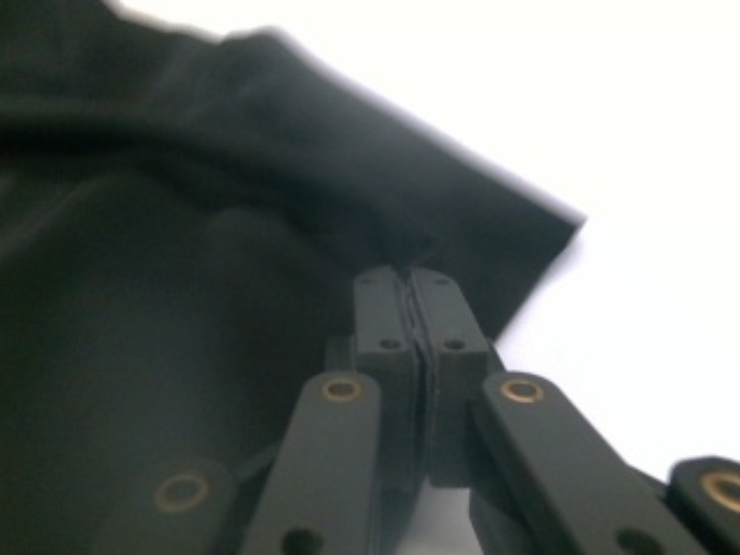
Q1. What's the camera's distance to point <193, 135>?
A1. Approximately 18.9 centimeters.

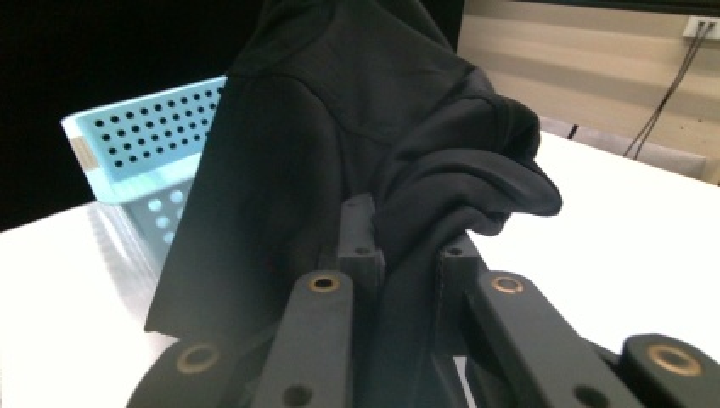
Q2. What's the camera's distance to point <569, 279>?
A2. Approximately 27.5 centimeters.

